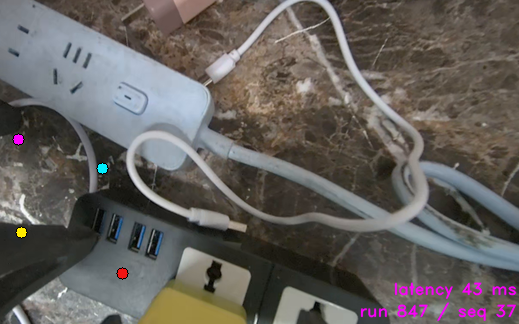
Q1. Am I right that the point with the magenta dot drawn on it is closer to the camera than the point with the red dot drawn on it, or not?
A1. Nope.

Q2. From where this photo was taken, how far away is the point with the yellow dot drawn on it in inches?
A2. 3.6 in.

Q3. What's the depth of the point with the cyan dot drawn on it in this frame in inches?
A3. 6.4 in.

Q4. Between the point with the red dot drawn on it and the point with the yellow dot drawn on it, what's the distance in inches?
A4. 2.1 in.

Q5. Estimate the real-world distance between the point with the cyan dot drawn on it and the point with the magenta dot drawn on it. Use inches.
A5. 2.4 in.

